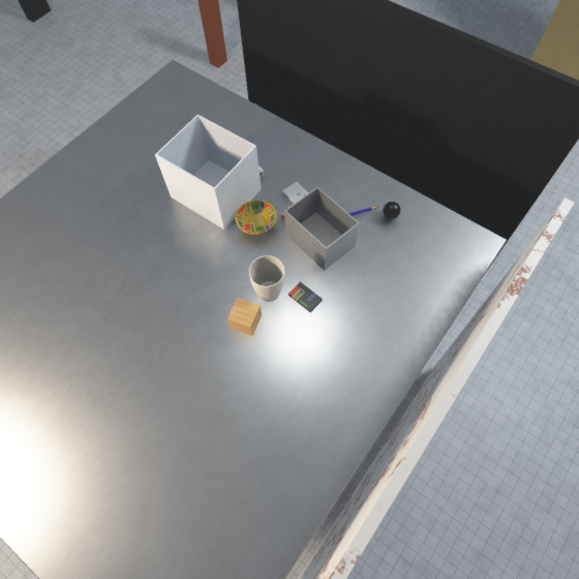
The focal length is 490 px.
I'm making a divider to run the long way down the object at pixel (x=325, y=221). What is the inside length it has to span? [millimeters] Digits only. 130
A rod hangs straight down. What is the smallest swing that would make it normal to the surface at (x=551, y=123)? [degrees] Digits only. 90
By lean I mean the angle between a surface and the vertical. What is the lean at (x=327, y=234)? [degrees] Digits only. 90
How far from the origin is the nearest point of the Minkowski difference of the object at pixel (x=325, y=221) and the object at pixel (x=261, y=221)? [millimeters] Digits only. 27
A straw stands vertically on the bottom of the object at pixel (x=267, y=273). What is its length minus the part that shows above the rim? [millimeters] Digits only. 91
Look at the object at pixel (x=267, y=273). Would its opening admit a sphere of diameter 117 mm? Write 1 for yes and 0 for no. 0
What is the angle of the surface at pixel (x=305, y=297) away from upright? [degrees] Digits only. 89
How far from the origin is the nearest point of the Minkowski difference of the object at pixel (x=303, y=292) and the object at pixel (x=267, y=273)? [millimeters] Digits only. 17
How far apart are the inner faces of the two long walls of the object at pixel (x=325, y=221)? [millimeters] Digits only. 95
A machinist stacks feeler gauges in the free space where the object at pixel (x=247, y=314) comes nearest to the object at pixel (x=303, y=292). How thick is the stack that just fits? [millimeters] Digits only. 76
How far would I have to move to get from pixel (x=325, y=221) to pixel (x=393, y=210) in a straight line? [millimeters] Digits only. 164
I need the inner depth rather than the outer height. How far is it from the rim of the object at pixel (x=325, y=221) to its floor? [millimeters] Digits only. 92
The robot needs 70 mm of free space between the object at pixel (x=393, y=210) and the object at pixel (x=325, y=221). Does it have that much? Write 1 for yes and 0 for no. 1
